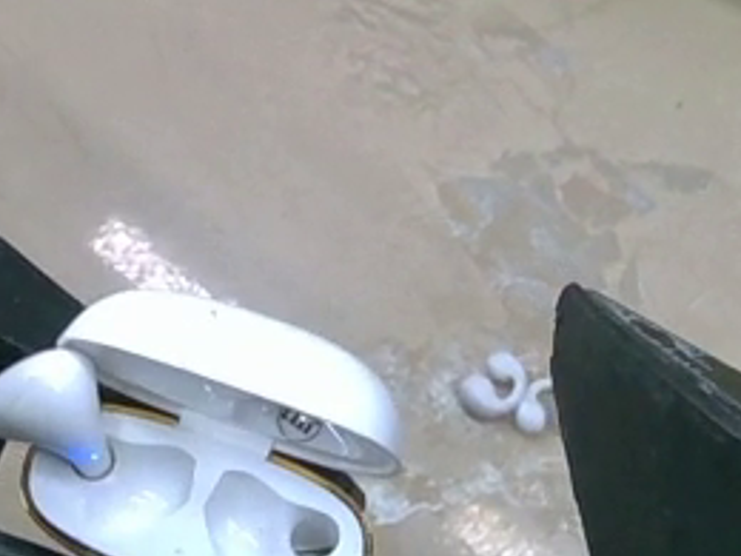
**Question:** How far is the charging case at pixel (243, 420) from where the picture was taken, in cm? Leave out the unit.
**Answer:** 16.8

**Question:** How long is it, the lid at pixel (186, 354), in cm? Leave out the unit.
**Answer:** 4.9

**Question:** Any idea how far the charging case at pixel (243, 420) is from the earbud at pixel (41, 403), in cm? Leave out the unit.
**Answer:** 3.0

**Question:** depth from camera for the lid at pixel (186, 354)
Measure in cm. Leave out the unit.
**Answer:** 15.9

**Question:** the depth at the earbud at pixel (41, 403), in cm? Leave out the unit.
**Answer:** 16.0

